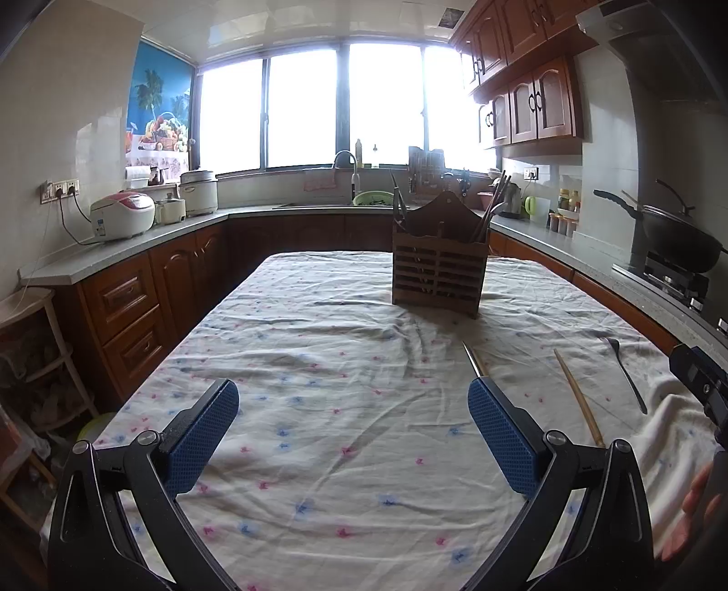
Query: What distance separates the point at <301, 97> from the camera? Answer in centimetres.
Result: 187.4cm
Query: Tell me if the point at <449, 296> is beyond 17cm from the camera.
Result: Yes
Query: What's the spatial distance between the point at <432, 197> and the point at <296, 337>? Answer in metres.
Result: 1.734m
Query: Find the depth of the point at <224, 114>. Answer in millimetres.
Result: 1913mm
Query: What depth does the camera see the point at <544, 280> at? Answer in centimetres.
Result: 57.1cm
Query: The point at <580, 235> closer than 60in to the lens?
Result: Yes
